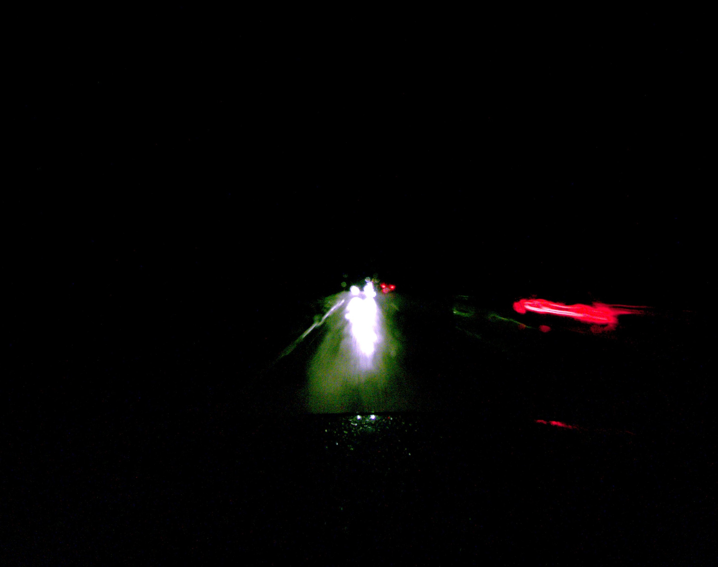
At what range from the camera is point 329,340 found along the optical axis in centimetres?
756

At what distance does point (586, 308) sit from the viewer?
3462mm

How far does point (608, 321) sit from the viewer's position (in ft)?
10.5

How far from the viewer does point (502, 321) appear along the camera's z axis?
533cm

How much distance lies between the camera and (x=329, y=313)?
43.7 ft

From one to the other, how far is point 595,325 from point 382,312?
10.8 meters

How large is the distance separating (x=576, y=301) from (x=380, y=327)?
20.1 ft

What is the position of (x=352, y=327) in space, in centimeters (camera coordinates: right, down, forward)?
(-29, 155, 948)

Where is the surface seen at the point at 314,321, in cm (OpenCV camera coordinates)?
(-181, 140, 994)

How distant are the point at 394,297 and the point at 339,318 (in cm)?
1527

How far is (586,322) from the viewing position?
11.3 ft

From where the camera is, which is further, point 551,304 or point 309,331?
point 309,331

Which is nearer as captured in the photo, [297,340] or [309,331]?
[297,340]

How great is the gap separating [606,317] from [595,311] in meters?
0.12

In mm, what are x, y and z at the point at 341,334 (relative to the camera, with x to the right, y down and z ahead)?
(-640, 1593, 8388)

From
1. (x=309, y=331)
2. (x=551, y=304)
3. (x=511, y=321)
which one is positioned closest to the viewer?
(x=551, y=304)

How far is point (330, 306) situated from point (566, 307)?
42.6ft

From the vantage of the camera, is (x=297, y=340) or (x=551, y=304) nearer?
(x=551, y=304)

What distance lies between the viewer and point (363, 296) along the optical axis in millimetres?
28468

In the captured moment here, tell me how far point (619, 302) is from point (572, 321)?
0.70 metres

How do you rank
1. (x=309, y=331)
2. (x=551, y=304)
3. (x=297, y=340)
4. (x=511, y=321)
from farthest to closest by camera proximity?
(x=309, y=331)
(x=297, y=340)
(x=511, y=321)
(x=551, y=304)

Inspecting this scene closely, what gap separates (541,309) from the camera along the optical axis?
4.46 m

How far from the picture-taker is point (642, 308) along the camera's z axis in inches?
113
